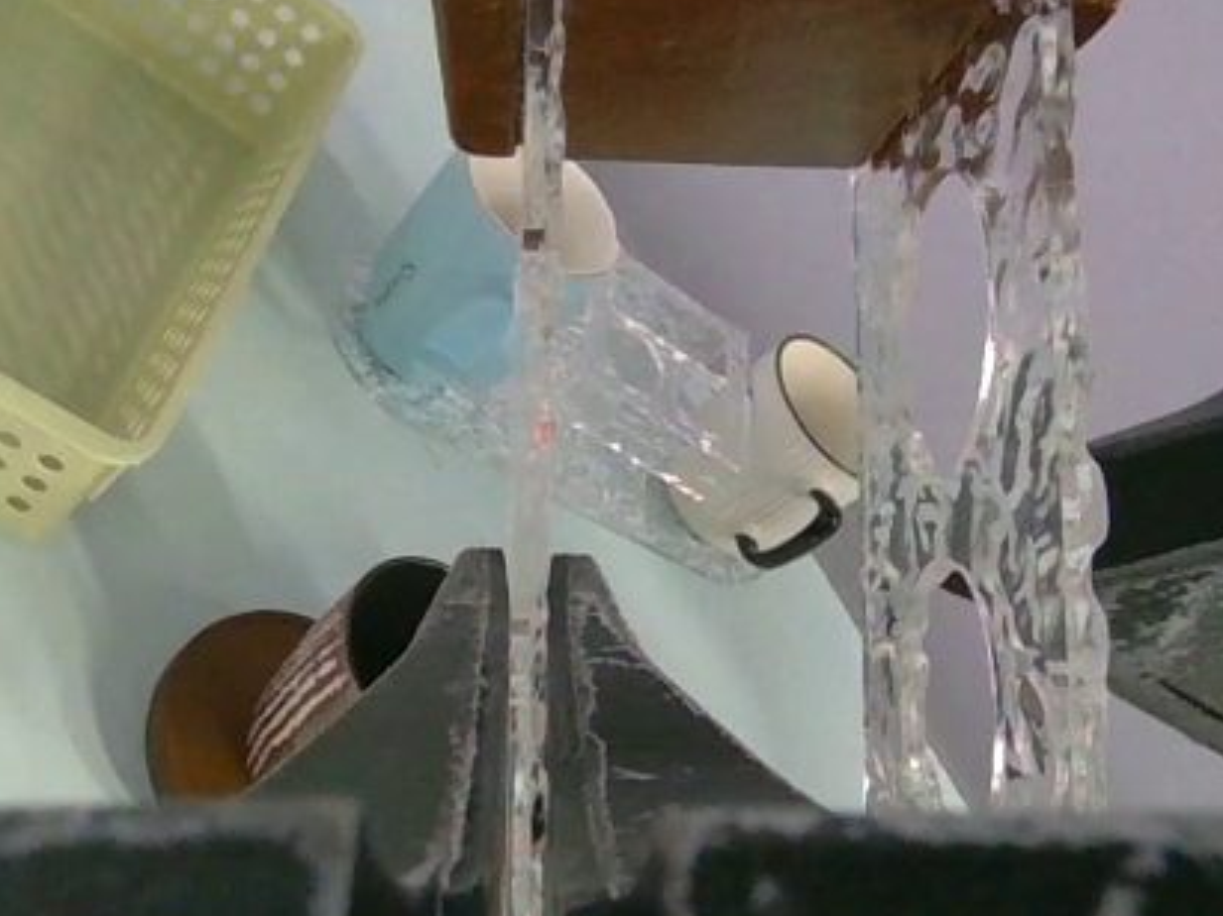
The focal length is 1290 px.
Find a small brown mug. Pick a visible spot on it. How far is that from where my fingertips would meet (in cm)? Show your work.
Where the fingertips would meet: pixel (539, 591), depth ~ 14.9 cm
Small brown mug: pixel (355, 640), depth ~ 39.9 cm
Ahead = object depth - fingertip depth = 39.9 - 14.9 = 25.0 cm
Right of the fingertips ~ -6.0 cm
Down from the fingertips ~ 4.8 cm
Total distance = sqrt(ahead**2 + right**2 + down**2) = sqrt(25.0**2 + (-6.0)**2 + 4.8**2) = 26.2 cm
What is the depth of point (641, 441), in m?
0.59
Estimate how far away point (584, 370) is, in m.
0.58
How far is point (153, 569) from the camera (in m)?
0.47
